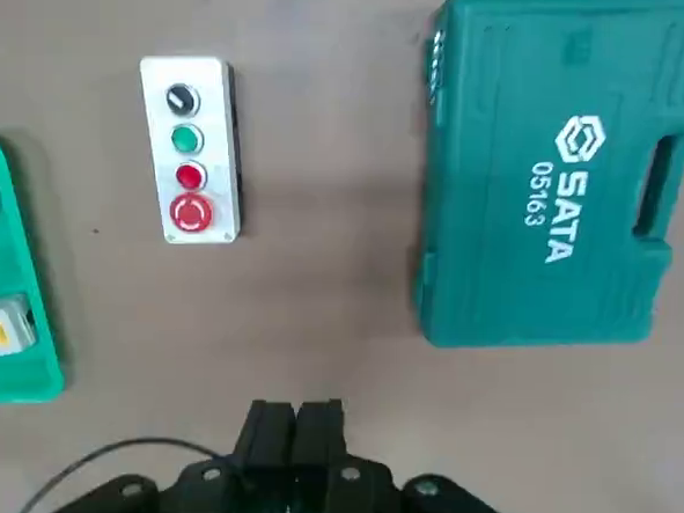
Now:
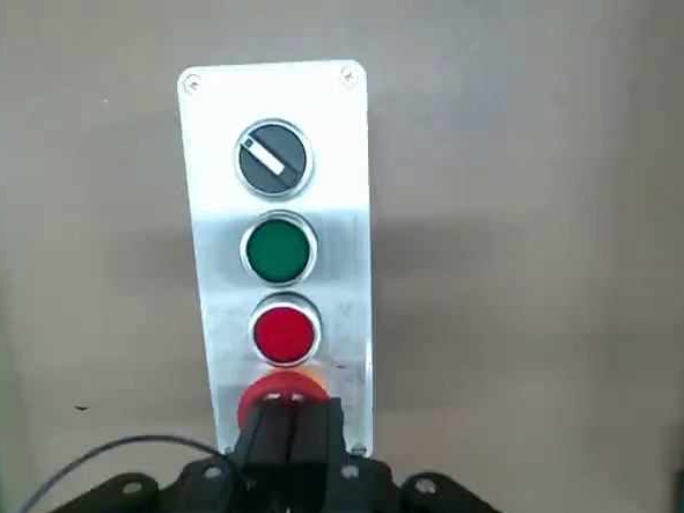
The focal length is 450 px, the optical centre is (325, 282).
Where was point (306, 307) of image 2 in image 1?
[198, 166]
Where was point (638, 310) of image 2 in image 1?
[384, 183]
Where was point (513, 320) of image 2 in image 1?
[320, 186]
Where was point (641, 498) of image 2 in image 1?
[394, 287]
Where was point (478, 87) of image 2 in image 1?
[294, 62]
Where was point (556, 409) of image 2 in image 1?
[346, 236]
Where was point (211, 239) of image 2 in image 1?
[156, 134]
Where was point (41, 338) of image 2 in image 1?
[73, 191]
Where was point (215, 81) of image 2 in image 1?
[155, 65]
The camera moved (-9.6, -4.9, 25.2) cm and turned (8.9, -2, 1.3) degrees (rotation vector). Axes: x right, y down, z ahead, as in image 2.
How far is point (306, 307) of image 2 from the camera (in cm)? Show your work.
Match in image 1: (198, 166)
Lens distortion: small
Corrected for the turn = (198, 166) rotated by (-8.9, 2, -1.3) degrees = (216, 242)
Disparity in x = 216 - 306 = -90 px
Pixels from centre = 216 - 325 = -109 px
Depth = (focal length * move right - pixels from centre * move ahead) / disparity = (450 * (-9.6) - (-109) * 25.2) / (-90) = (-4320 - (-2746.8)) / (-90) = -1573.2 / (-90) = 17.5 cm
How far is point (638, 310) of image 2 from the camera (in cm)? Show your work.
Match in image 1: (384, 183)
Lens distortion: small
Corrected for the turn = (384, 183) rotated by (-8.9, 2, -1.3) degrees = (397, 253)
Disparity in x = 397 - 638 = -241 px
Pixels from centre = 397 - 325 = 72 px
Depth = (focal length * move right - pixels from centre * move ahead) / disparity = (450 * (-9.6) - 72 * 25.2) / (-241) = (-4320 - 1814.4) / (-241) = -6134.4 / (-241) = 25.5 cm
